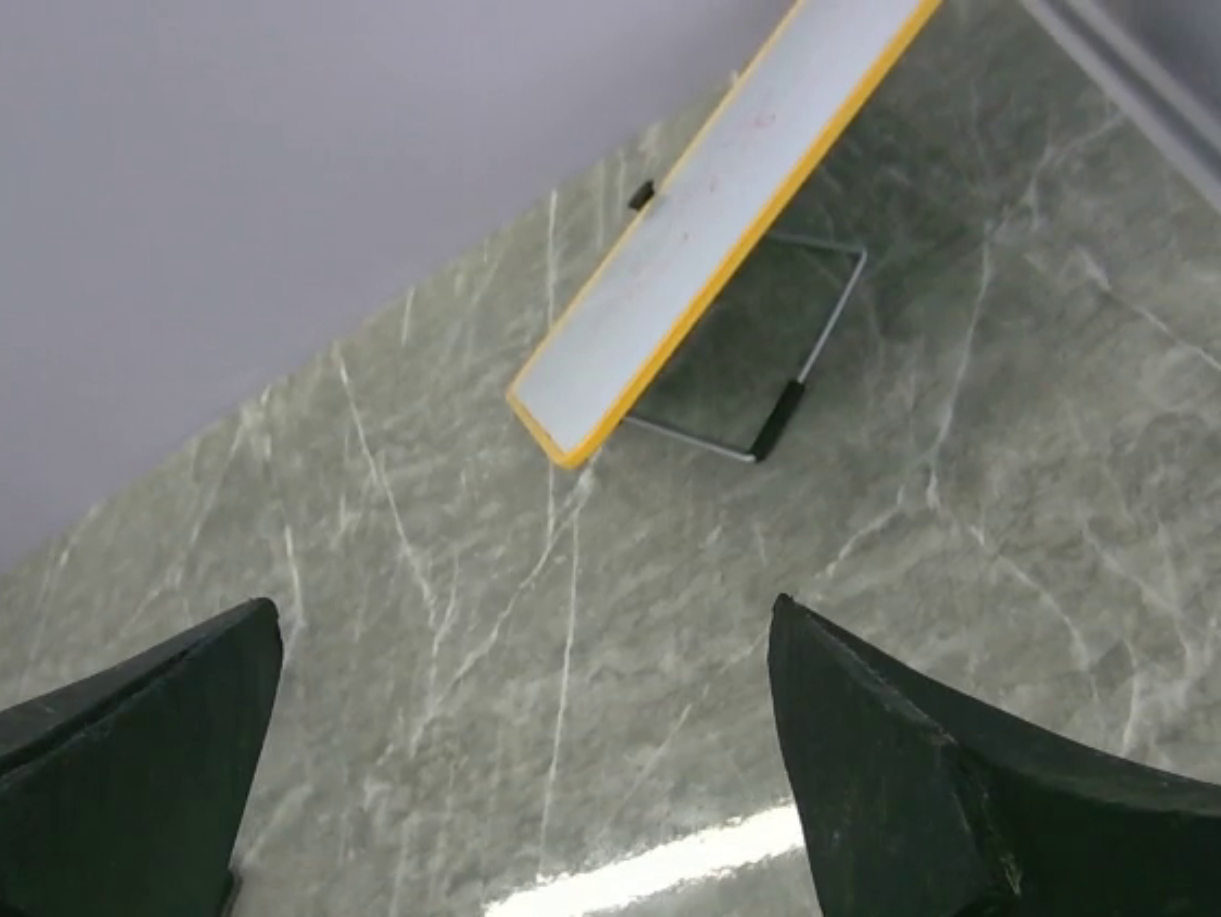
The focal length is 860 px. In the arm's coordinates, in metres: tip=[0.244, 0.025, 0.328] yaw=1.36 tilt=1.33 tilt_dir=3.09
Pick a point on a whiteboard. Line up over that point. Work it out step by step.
Whiteboard: at (833, 48)
Going straight down, the gripper lands at: (910, 791)
Gap right in the picture ≈ 0.044 m, ignoring height (the point only appears left of the landing spot because of the viewpoint)
Gap up in the picture ≈ 0.314 m
Picture right, in the arm's axes = (cos(yaw), sin(yaw)) = (cos(1.36), sin(1.36)) = (0.209, 0.978)
Picture up, in the arm's axes = (-sin(yaw), cos(yaw)) = (-0.978, 0.209)
Move = gap right · picture right + gap up · picture up = 0.044 · (0.209, 0.978) + 0.314 · (-0.978, 0.209) = (-0.298, 0.109) m
Goal = tip + move = (0.244, 0.025) + (-0.298, 0.109) = (-0.054, 0.134) m
Distance to move = √((-0.298)² + 0.109²) = 0.317 m
Lined up before moving (within 0.02 m)? 0.317 ≥ 0.02, so no
